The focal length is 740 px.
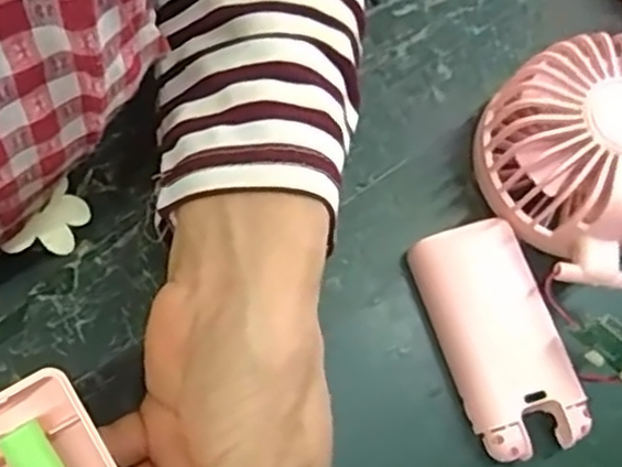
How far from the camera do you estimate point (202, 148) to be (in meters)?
0.254

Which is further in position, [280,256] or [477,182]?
[477,182]

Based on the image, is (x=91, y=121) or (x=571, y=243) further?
(x=571, y=243)

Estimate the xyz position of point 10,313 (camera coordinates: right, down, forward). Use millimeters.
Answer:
(-124, 33, 289)

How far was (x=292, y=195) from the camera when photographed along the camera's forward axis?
0.775ft

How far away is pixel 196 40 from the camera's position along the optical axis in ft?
0.924

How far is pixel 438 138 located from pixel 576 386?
0.402 ft

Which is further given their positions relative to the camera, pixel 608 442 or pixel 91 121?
pixel 608 442

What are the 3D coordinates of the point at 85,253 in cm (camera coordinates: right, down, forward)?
(-9.6, 0.8, 30.3)

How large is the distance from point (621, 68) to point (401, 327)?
0.134 m

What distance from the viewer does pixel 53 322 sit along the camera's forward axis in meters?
0.292

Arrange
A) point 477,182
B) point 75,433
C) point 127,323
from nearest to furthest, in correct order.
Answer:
point 75,433
point 127,323
point 477,182

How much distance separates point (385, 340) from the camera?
31.2cm

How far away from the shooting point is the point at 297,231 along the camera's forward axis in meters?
0.230

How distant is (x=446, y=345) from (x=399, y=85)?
12.4cm

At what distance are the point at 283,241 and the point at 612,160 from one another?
0.482 ft

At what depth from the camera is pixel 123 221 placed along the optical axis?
0.311m

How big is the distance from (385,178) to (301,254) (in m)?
0.126

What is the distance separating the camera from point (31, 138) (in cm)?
21.2

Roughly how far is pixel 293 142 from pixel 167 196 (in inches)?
1.95

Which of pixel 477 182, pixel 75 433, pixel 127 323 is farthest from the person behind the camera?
pixel 477 182

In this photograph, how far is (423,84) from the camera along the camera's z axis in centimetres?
35.7

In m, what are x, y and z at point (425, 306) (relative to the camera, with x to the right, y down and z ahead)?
(0.047, 0.031, 0.318)
